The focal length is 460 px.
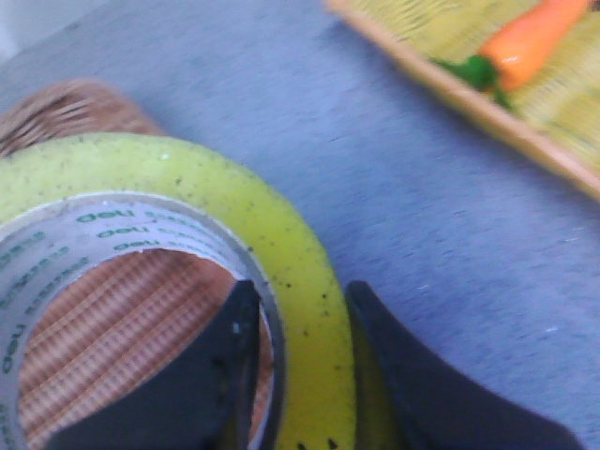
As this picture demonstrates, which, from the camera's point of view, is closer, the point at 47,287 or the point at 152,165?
the point at 152,165

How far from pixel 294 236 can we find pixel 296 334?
22mm

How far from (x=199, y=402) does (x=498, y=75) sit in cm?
31.2

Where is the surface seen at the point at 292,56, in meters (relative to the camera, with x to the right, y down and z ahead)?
(-0.007, -0.120, 0.372)

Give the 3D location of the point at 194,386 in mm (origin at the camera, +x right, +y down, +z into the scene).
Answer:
(-15, 26, 67)

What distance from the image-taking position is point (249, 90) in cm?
35.8

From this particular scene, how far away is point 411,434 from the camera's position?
6.6cm

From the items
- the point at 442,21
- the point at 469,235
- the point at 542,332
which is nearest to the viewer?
the point at 542,332

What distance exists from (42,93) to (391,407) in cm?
27.9

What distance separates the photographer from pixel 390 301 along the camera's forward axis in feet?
0.947

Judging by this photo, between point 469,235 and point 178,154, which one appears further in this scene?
point 469,235

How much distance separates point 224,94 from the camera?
0.358 metres

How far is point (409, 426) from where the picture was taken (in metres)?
0.067

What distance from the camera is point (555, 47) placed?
0.317 meters

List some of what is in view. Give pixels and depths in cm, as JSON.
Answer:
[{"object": "yellow tape", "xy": [281, 244], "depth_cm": 10.9}]

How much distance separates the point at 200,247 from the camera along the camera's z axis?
13.8 centimetres

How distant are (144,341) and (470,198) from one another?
0.227 metres

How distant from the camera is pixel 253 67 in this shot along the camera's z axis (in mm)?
368
